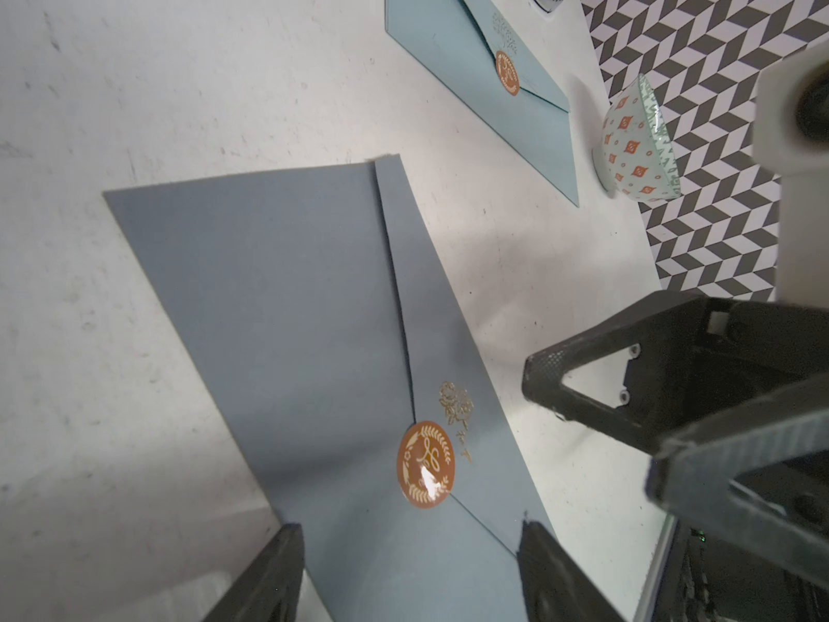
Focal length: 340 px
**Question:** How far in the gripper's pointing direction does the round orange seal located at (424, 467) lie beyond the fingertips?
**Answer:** Around 3.8cm.

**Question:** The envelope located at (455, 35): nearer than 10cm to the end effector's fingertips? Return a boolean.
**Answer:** False

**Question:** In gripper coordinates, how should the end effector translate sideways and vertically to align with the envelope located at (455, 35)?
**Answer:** Right by 3.9cm, up by 14.7cm.

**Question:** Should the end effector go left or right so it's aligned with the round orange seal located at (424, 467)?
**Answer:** Right.

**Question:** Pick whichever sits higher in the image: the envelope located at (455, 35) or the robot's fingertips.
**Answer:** The envelope located at (455, 35).

